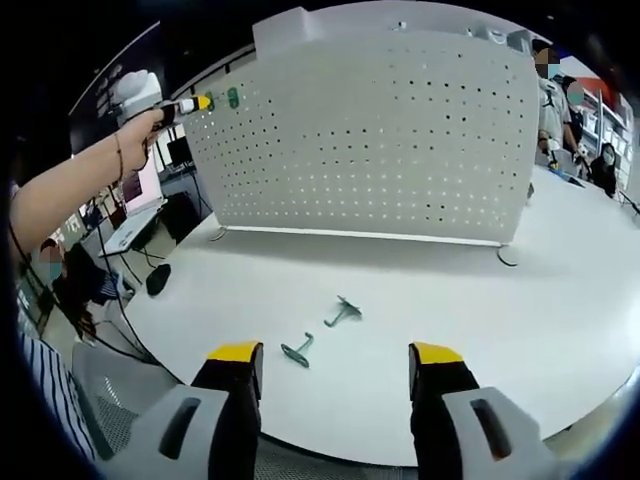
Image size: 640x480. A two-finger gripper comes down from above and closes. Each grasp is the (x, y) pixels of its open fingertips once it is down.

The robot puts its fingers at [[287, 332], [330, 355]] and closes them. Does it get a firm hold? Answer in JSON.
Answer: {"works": false, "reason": "misses"}

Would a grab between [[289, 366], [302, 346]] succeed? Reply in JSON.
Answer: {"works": true}

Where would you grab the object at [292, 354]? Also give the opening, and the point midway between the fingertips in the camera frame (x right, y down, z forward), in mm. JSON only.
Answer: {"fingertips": [[290, 366], [303, 348]], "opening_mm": 29, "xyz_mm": [-45, 140, 235]}

